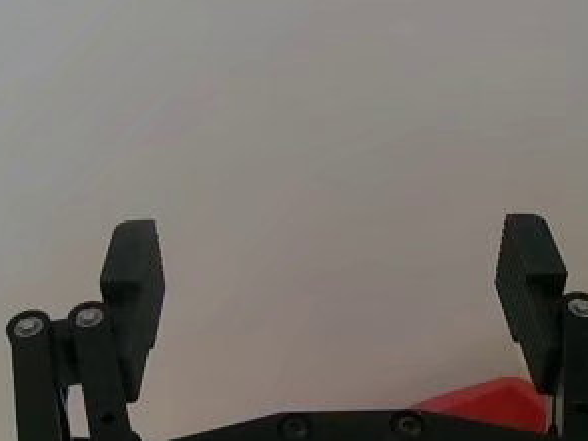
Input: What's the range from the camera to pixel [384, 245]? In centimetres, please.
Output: About 57 centimetres.
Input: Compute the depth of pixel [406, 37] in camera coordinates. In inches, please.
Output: About 20 inches.
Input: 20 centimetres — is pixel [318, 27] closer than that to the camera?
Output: No.
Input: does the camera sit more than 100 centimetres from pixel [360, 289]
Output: No.
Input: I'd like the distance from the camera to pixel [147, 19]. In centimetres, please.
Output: About 44 centimetres.
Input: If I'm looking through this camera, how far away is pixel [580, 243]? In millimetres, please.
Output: About 623 millimetres.
